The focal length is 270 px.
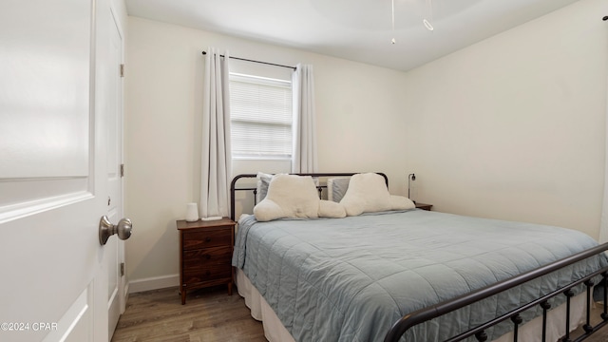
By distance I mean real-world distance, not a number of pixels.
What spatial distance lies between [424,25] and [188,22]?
2408mm

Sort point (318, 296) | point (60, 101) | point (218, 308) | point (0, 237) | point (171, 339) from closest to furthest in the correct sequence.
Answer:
point (0, 237)
point (60, 101)
point (318, 296)
point (171, 339)
point (218, 308)

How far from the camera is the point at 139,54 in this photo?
8.61 ft

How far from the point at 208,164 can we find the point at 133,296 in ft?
4.54

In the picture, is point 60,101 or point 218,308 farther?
point 218,308

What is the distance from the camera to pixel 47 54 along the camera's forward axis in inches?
15.7

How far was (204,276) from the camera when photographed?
241cm

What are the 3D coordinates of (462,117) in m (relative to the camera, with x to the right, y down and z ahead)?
(1.95, -0.66, 3.32)

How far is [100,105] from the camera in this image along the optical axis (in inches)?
26.1

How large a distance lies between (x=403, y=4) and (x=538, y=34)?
143 cm

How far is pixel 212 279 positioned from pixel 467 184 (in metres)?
3.04

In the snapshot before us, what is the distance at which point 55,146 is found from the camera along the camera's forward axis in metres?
0.43

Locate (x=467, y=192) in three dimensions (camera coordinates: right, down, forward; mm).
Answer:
(1981, 258, 3264)

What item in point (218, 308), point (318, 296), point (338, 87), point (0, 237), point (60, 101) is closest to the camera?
point (0, 237)

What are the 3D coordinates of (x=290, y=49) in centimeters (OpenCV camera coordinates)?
(-17, -149, 333)

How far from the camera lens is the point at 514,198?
2822mm

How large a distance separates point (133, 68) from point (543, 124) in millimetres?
3997

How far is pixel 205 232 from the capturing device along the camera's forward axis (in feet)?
7.91

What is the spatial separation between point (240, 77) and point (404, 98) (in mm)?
2510

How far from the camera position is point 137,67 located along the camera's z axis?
8.57ft

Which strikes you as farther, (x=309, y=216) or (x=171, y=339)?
(x=309, y=216)

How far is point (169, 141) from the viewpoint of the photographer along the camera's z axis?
108 inches

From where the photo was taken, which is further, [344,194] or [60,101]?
[344,194]
